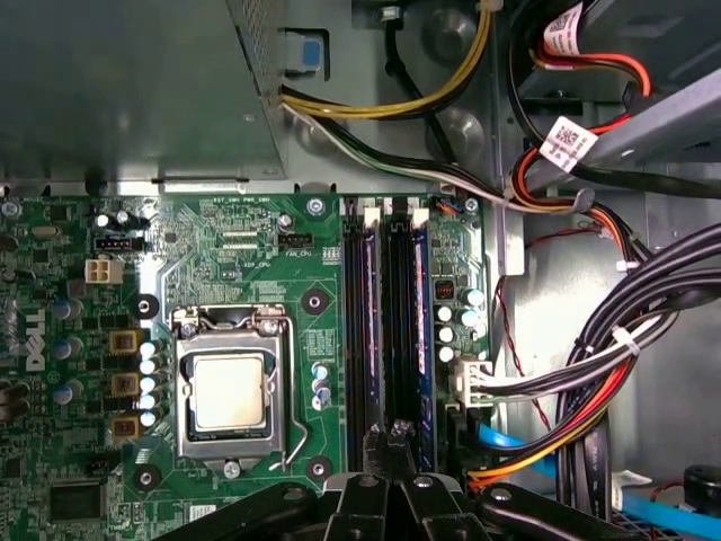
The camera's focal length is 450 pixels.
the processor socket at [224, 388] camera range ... 19.3 centimeters
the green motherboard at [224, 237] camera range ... 20.1 centimeters
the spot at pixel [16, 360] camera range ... 19.2 centimeters
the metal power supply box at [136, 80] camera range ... 11.1 centimeters
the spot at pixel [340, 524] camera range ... 8.7 centimeters
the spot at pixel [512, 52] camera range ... 15.8 centimeters
